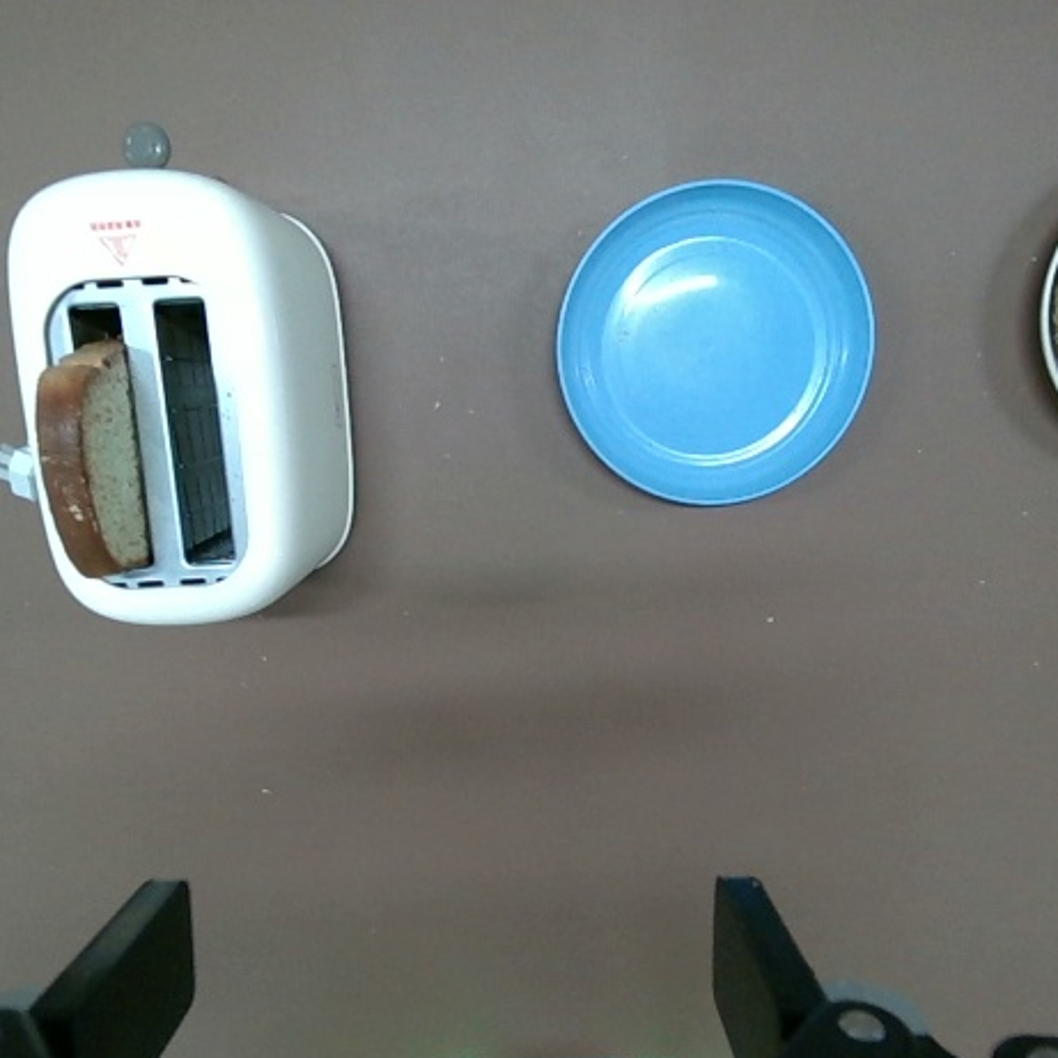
- Where is the bread slice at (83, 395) located with respect to the camera? Answer as x, y, z in cm, with axes x right, y up, z backward.
= (-18.7, 7.2, -38.6)
- position of the toaster wrt camera, x right, y up, z backward, units cm?
= (-16.4, 13.9, -41.3)
